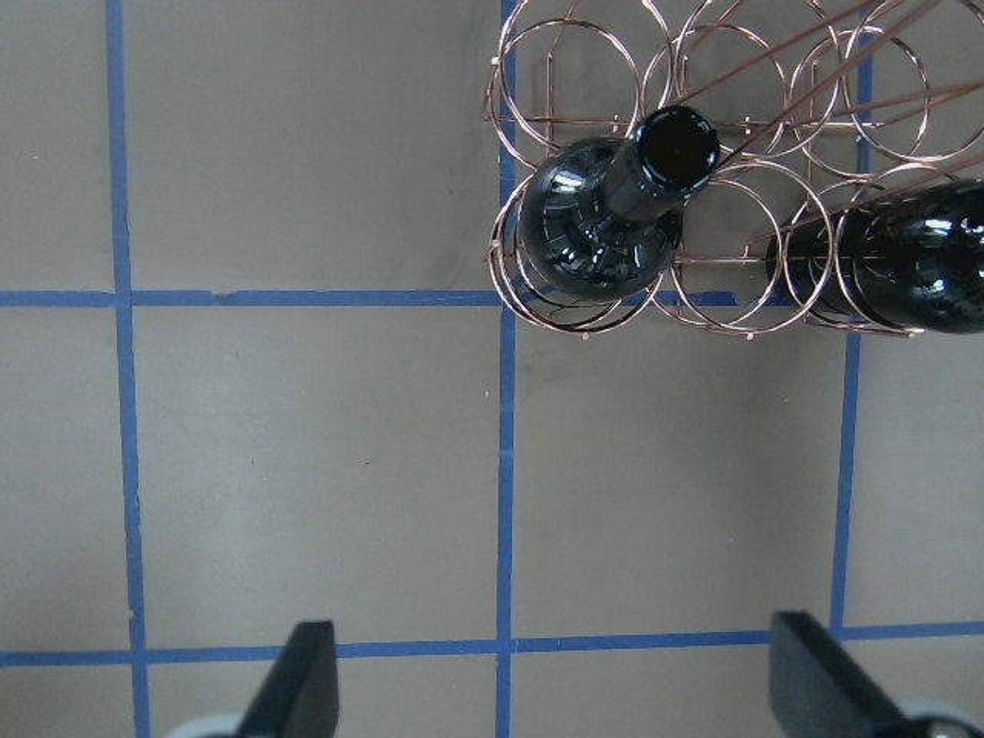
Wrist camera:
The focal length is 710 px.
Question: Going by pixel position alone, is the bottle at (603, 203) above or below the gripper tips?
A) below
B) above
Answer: B

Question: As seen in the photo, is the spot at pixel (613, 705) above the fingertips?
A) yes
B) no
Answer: B

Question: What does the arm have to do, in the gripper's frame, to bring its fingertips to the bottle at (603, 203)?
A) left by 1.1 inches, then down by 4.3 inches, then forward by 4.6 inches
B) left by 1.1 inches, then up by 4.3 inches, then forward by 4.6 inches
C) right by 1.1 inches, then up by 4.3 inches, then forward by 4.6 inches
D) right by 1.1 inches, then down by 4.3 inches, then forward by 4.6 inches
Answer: C

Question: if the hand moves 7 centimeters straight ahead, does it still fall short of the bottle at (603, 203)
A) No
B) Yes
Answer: B

